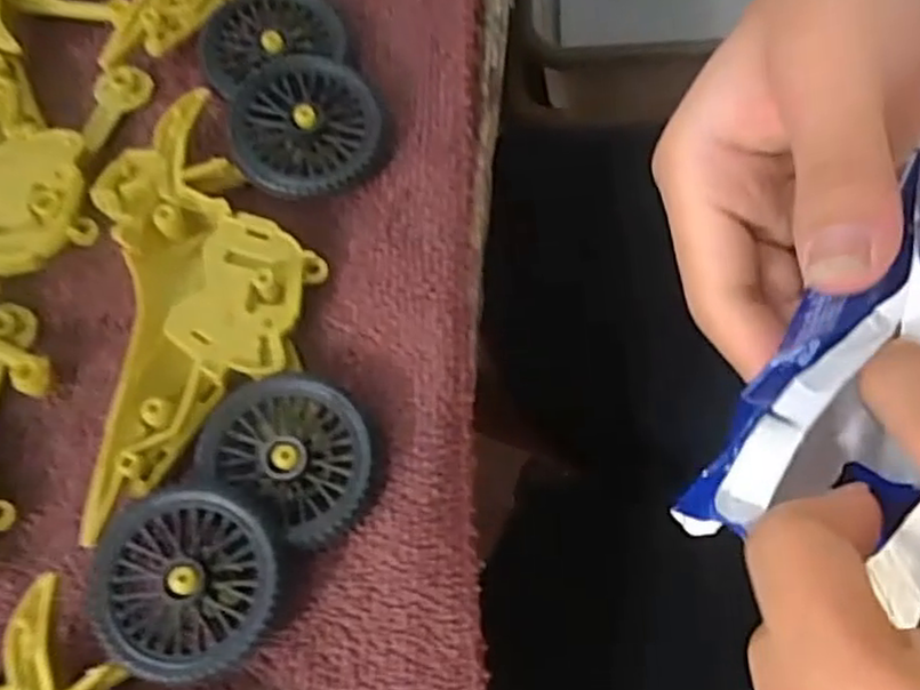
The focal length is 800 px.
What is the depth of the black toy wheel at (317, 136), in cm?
20.0
